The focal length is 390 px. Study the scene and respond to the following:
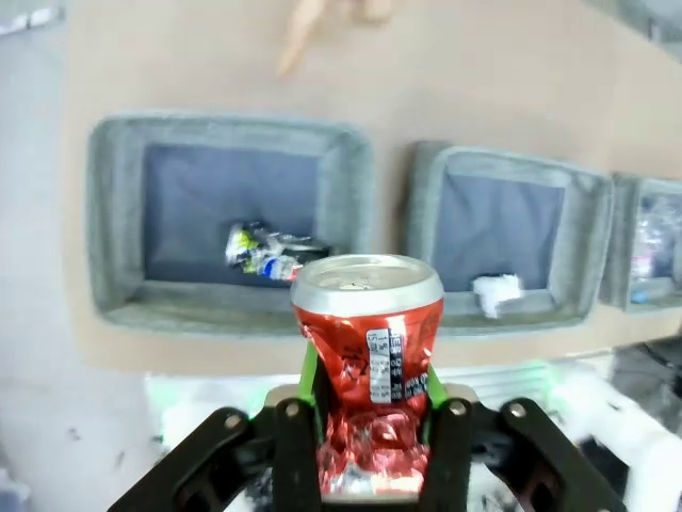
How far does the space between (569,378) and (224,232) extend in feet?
2.642

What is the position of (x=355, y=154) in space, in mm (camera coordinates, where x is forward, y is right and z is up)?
(388, 9, 110)

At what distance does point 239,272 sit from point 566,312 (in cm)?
46.6

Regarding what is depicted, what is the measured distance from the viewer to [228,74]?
15.29 inches

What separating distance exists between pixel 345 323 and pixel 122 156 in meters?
0.391

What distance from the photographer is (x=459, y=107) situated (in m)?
0.447

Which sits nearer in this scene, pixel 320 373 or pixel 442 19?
pixel 320 373

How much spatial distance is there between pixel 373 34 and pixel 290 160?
0.183 meters

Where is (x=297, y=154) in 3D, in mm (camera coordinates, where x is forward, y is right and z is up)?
(420, -54, 120)

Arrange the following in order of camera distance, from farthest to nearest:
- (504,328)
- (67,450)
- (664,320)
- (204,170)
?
(67,450)
(664,320)
(504,328)
(204,170)

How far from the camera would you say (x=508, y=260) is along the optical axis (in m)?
0.507

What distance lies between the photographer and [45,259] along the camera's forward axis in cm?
120.5

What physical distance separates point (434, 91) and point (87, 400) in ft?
5.900

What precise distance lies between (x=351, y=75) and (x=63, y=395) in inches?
71.58

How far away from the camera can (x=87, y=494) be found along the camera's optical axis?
1.526 m

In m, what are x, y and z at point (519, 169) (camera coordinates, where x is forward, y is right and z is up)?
(0.471, 0.231, 0.123)

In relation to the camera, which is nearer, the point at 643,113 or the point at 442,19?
the point at 442,19

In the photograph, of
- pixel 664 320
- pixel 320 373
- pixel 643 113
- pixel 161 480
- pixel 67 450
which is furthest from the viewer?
pixel 67 450

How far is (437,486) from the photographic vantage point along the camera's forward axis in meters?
0.073

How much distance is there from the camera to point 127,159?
37.7 cm

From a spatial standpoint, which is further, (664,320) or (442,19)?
(664,320)

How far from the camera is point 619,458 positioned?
22.55 inches

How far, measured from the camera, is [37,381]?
1.324 metres
